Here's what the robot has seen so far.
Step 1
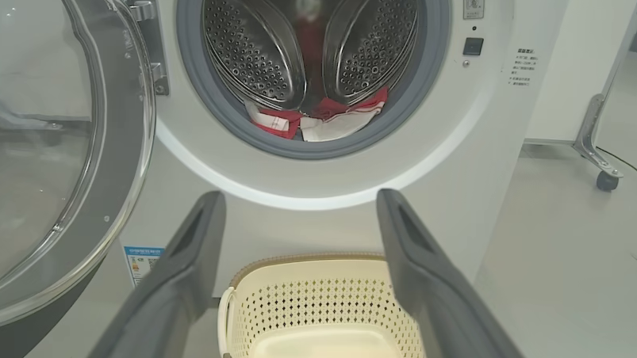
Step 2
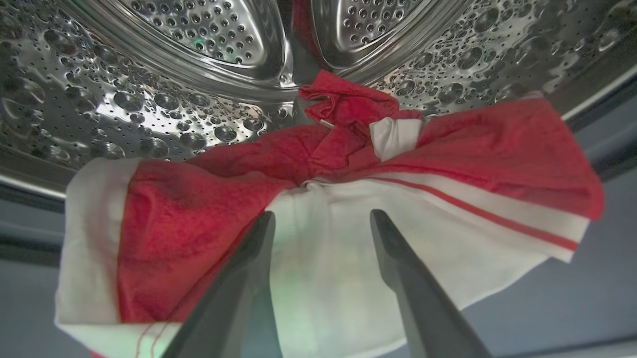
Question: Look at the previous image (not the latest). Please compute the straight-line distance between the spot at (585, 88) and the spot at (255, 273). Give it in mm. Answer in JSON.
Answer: {"estimate_mm": 981}

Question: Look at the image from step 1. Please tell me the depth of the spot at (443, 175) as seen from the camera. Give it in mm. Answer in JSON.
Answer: {"estimate_mm": 488}

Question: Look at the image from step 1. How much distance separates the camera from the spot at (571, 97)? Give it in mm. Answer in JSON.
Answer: {"estimate_mm": 1028}

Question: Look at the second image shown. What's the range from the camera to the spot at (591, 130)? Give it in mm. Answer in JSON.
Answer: {"estimate_mm": 198}

